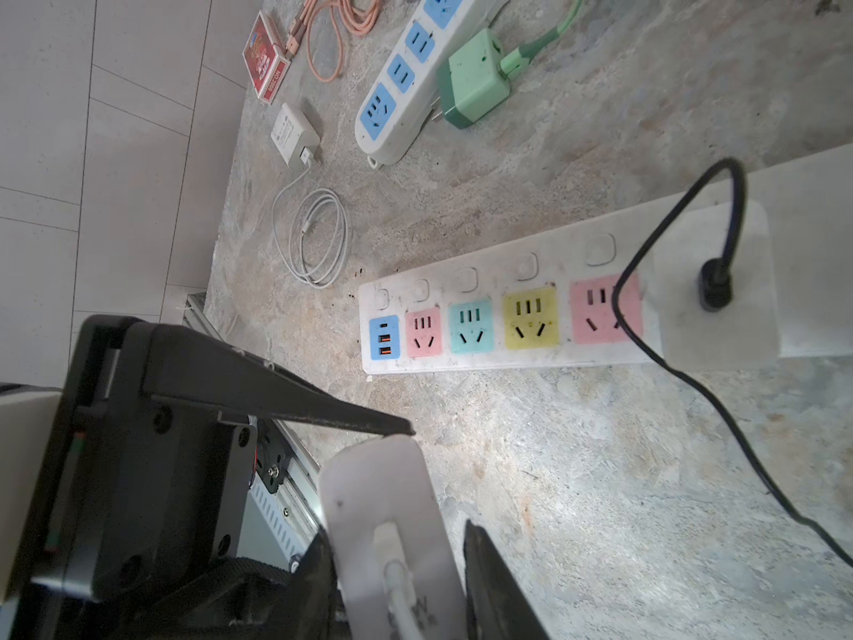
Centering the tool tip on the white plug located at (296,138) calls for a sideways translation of 5 in left.
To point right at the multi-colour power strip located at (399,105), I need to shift 0 in left and 5 in up.
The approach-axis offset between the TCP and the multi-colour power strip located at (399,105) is 12 in.
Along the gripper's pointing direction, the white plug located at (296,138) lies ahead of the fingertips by 16 in.
